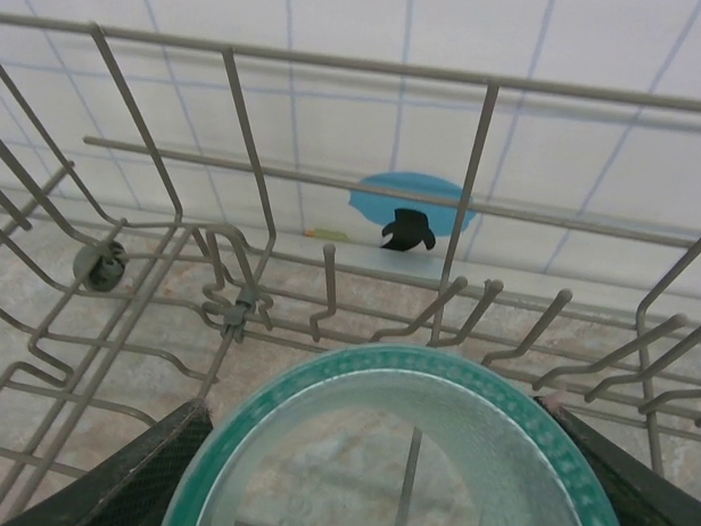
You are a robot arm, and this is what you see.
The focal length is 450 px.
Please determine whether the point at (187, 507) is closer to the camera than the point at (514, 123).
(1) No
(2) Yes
(2)
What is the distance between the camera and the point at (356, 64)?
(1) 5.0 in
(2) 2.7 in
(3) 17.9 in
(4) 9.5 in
(4)
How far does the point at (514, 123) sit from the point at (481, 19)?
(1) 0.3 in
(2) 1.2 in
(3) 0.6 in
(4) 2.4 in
(4)
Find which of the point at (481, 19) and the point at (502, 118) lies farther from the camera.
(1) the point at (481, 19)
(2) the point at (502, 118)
(2)
